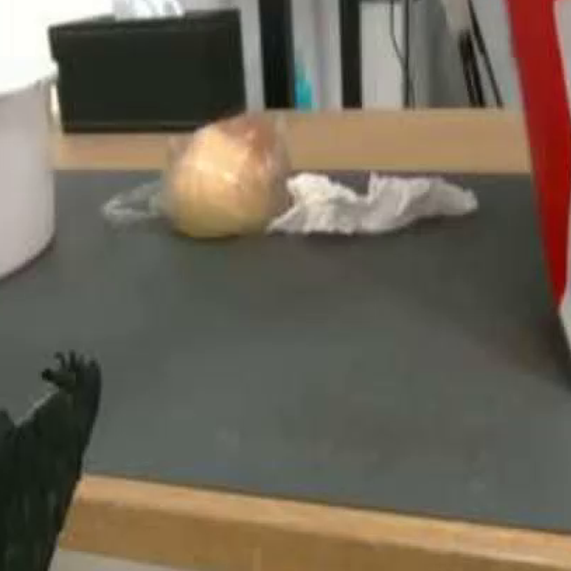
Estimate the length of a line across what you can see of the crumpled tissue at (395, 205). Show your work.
True span ≈ 14.0 cm
Edges: (291, 203), (476, 207)
Apparent span = sqrt((476 - 291)^2 + (207 - 203)^2) = 185 px
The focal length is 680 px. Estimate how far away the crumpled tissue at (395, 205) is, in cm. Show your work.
Depth = focal length * true span / apparent span = 680 * 14.0 / 185 = 51.5 cm
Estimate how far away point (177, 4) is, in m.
0.849
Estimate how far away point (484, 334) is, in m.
0.361
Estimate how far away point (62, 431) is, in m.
0.108
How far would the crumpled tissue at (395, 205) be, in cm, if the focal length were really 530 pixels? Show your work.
Depth = focal length * true span / apparent span = 530 * 14.0 / 185 = 40.1 cm
